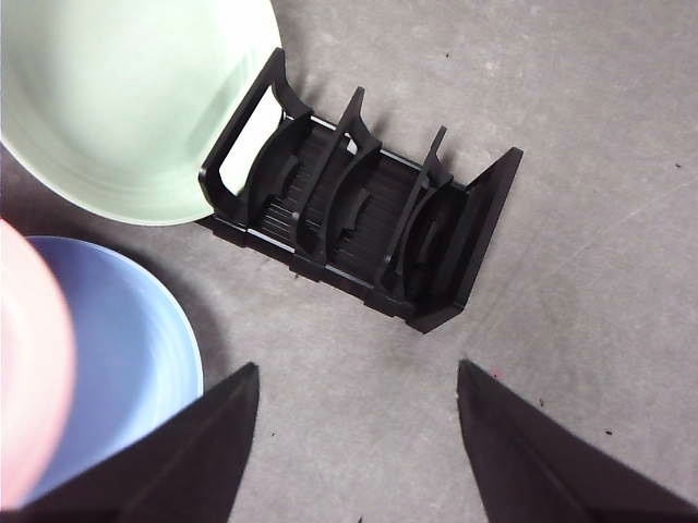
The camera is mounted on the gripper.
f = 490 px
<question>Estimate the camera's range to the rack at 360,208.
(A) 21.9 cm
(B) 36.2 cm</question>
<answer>(B) 36.2 cm</answer>
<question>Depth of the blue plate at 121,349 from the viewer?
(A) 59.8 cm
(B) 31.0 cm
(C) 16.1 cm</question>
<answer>(B) 31.0 cm</answer>
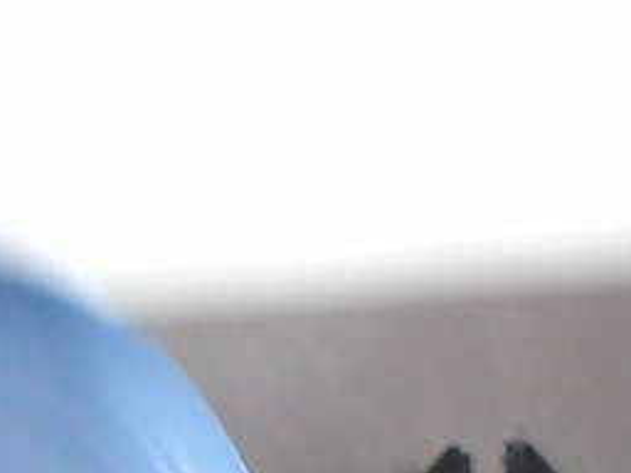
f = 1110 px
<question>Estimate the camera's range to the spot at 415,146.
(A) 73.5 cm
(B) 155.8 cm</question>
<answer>(A) 73.5 cm</answer>
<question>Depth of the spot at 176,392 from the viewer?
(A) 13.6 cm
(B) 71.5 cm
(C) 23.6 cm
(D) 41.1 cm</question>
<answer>(D) 41.1 cm</answer>
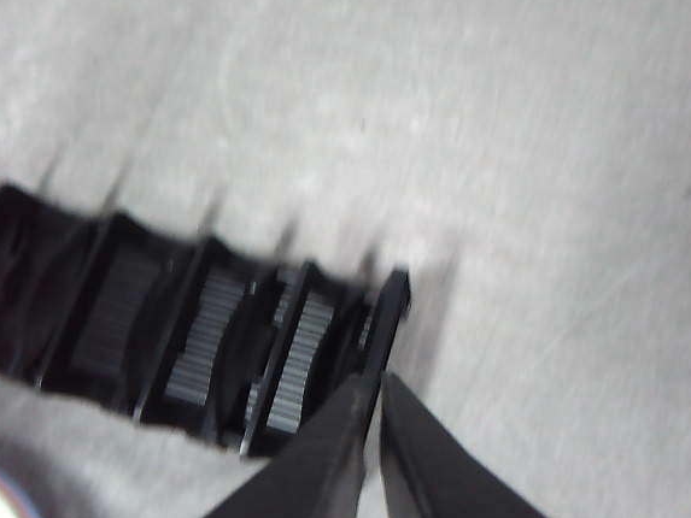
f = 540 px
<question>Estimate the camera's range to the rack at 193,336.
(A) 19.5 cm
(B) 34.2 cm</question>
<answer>(B) 34.2 cm</answer>
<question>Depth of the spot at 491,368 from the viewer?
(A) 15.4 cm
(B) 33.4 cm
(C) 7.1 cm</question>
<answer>(B) 33.4 cm</answer>
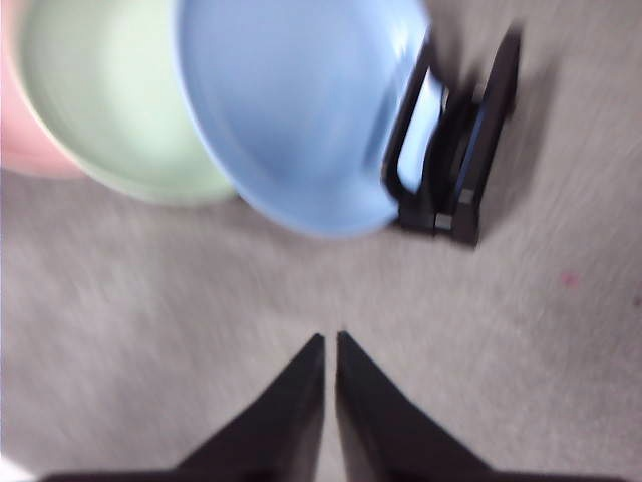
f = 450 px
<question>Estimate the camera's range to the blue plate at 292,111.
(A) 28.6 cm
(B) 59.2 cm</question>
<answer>(A) 28.6 cm</answer>
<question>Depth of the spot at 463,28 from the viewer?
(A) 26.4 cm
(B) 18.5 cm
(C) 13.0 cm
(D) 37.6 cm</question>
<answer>(D) 37.6 cm</answer>
